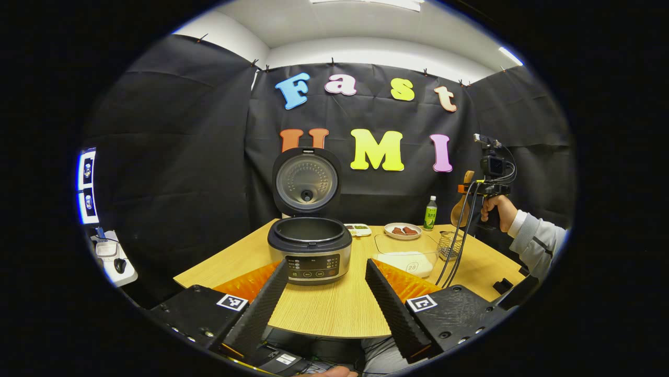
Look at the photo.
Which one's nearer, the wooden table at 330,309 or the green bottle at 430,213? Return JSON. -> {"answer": "wooden table"}
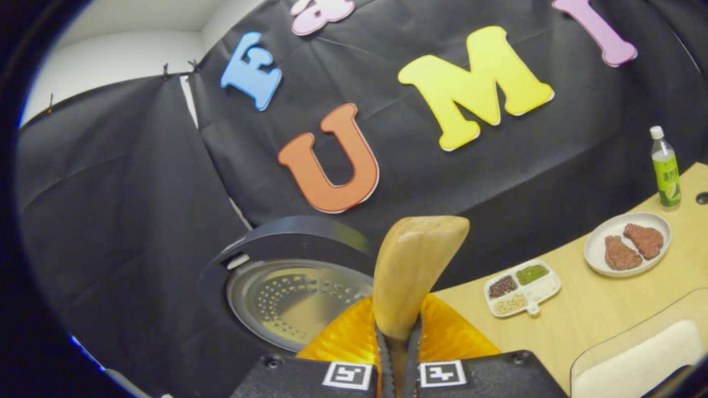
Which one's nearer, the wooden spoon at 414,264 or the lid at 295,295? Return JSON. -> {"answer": "wooden spoon"}
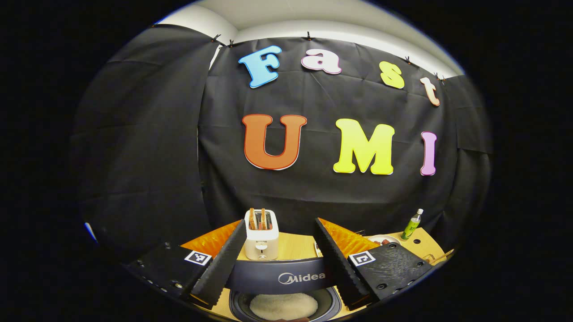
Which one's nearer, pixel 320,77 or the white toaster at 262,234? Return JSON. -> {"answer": "white toaster at 262,234"}
